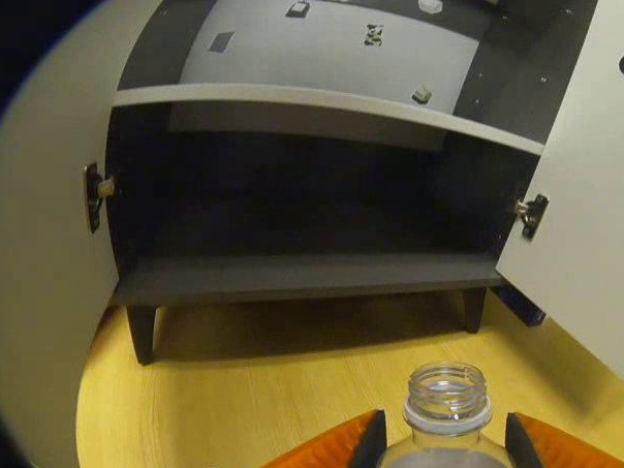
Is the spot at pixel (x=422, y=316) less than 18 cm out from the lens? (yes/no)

No.

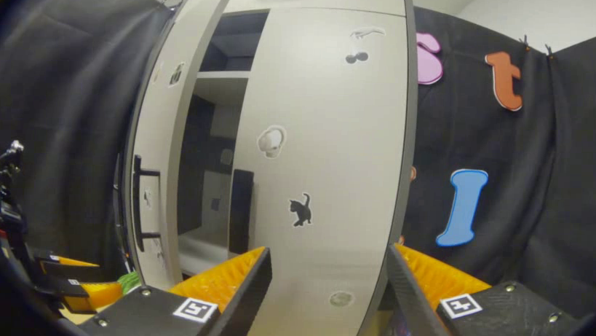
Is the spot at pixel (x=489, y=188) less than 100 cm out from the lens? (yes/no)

Yes.

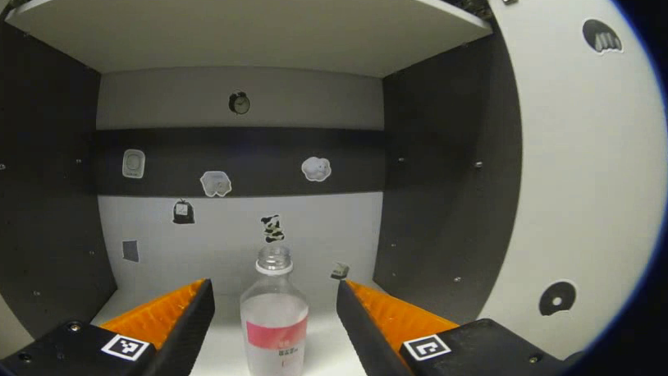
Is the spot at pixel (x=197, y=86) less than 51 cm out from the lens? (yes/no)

Yes.

